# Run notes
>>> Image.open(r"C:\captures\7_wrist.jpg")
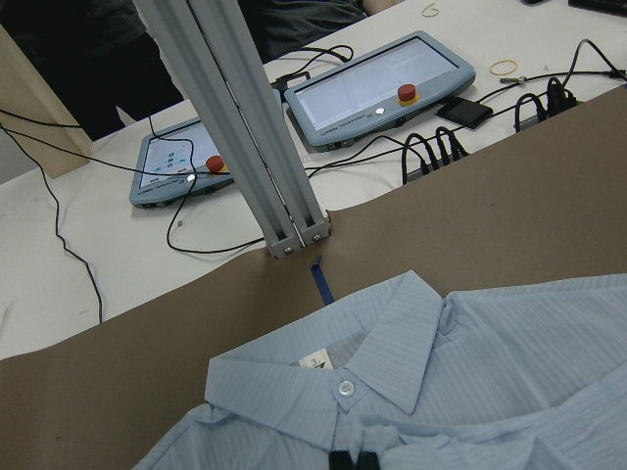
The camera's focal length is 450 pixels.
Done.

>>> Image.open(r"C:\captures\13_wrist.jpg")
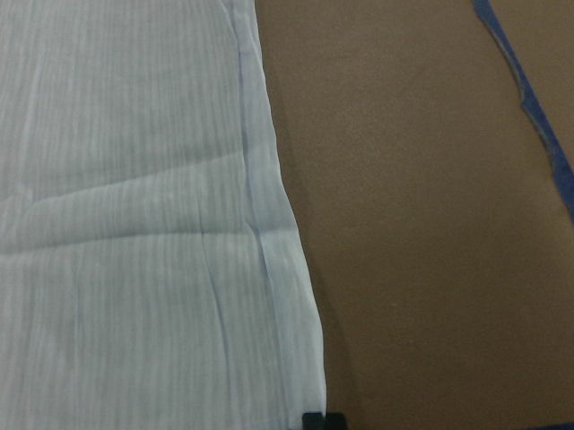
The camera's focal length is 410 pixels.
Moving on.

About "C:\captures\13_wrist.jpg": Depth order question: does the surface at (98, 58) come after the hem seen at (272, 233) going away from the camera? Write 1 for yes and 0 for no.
1
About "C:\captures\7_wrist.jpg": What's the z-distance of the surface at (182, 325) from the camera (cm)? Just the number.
46
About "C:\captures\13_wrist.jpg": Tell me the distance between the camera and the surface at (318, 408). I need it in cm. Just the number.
16
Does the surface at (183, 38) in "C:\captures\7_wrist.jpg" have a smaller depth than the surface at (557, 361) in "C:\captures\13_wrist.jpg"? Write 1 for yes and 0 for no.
0
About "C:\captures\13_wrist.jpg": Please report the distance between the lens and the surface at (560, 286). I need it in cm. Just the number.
17
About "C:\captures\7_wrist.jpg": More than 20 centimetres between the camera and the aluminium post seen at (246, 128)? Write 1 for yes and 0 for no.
1
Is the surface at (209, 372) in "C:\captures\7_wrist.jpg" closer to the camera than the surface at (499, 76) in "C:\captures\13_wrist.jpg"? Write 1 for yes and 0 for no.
0
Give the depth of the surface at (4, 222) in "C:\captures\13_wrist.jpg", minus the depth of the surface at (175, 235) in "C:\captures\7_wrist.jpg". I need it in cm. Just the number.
-53
